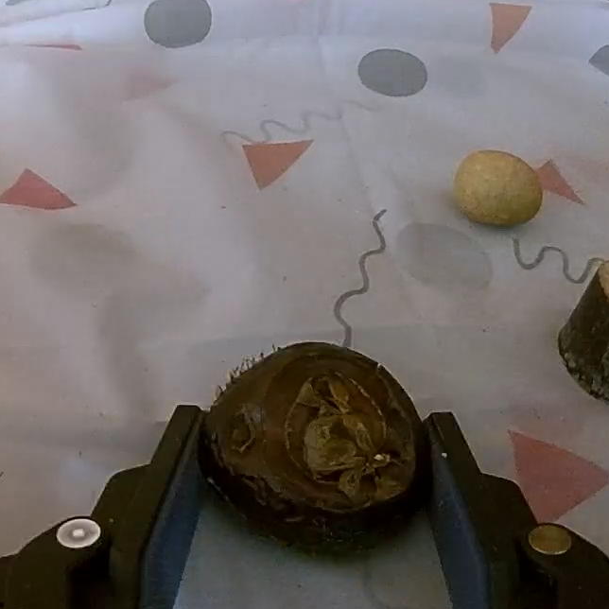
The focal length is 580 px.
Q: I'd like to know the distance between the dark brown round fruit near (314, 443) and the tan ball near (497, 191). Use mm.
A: 108 millimetres
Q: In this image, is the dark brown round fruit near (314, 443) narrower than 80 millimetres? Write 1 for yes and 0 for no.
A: 1
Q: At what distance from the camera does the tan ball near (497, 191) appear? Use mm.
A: 173 millimetres
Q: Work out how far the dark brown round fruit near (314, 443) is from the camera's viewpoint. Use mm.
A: 101 millimetres
